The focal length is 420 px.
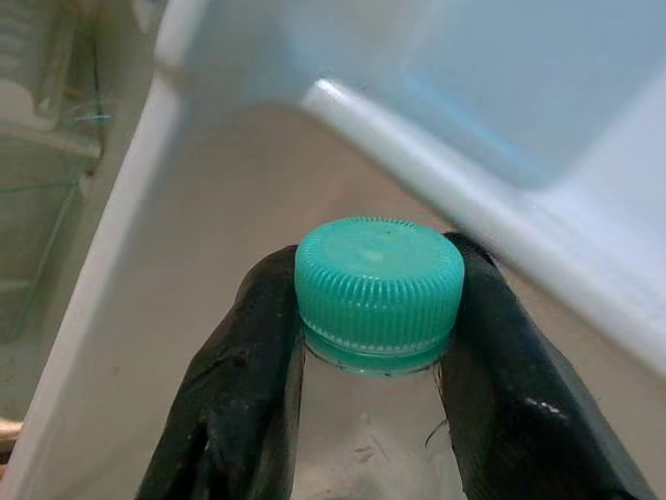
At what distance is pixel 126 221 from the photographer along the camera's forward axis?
90mm

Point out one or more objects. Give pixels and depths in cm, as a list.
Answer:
- teal-capped bottle [379, 313]: 6.6 cm

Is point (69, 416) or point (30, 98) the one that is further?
point (30, 98)

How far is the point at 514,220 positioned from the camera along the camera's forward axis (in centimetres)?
7.3

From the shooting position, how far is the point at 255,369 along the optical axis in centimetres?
6.0

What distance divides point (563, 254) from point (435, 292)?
2.5 centimetres

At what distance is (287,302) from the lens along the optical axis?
0.07 m

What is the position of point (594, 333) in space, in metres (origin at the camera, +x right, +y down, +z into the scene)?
(0.048, 0.016, 0.075)

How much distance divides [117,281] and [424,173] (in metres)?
0.08

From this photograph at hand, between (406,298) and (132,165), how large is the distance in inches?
2.37

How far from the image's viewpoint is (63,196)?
0.31m

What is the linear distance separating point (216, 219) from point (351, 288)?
4.2 cm

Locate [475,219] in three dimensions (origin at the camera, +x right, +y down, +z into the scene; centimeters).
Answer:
(2.5, -0.5, 7.3)

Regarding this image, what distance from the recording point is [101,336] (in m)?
0.11

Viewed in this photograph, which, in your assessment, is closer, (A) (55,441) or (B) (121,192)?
(B) (121,192)

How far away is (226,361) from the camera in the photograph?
0.201 feet

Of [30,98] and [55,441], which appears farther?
[30,98]

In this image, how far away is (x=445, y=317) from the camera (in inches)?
2.77
